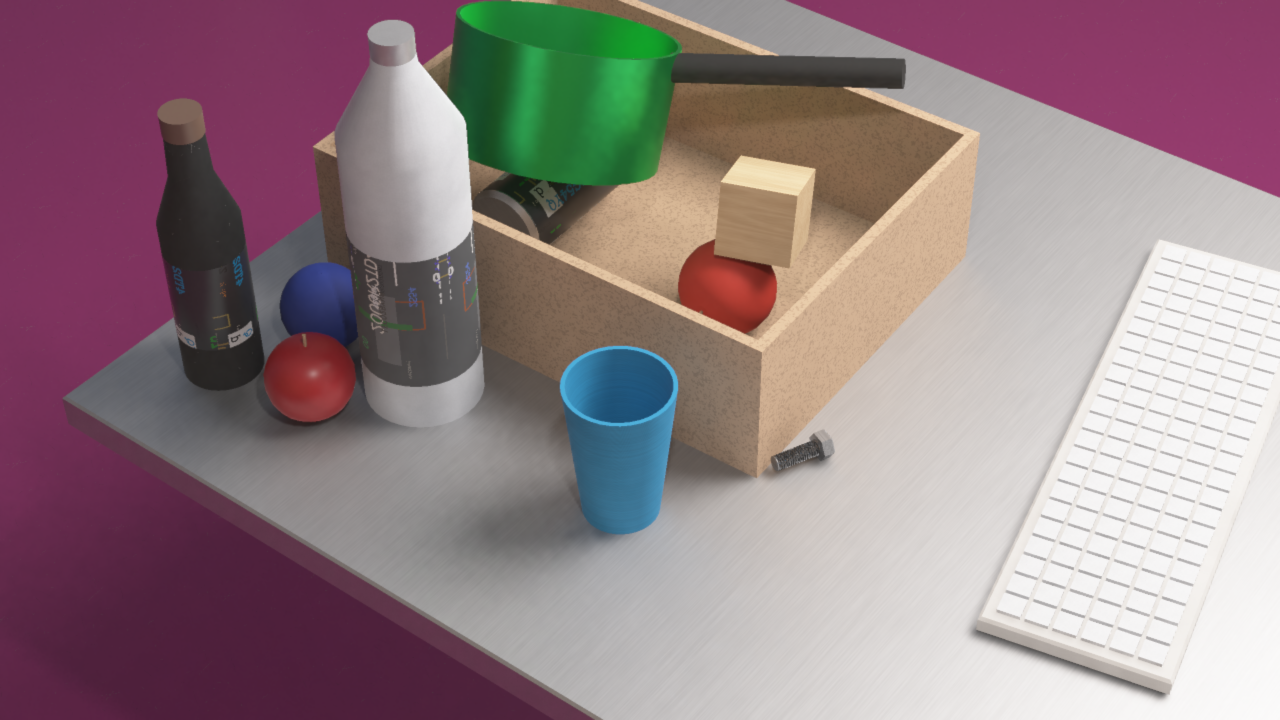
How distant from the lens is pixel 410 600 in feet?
4.896

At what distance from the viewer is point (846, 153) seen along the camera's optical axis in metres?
1.757

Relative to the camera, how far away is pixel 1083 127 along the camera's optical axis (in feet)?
6.172

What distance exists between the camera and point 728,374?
152.9 cm

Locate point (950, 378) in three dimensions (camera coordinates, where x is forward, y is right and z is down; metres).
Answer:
(1.651, 0.230, 0.014)

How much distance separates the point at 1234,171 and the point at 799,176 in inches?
54.25

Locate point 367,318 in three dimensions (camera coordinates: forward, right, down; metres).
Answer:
(1.563, -0.191, -0.029)

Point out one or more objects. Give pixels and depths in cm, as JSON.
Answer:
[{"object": "bolt", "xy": [805, 451], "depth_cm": 157.6}, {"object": "cup", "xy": [619, 451], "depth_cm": 146.9}]

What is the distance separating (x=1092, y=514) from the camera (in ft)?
5.000

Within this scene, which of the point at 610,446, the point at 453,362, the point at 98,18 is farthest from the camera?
the point at 98,18

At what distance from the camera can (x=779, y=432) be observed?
157.7 cm

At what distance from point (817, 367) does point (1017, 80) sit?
1.500 meters

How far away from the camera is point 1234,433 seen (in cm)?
158.2

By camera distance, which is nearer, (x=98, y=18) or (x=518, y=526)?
(x=518, y=526)

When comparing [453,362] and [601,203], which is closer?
[453,362]

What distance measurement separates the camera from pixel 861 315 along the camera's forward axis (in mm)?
1620

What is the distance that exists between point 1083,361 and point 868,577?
279 millimetres

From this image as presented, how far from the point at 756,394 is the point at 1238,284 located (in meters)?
0.425
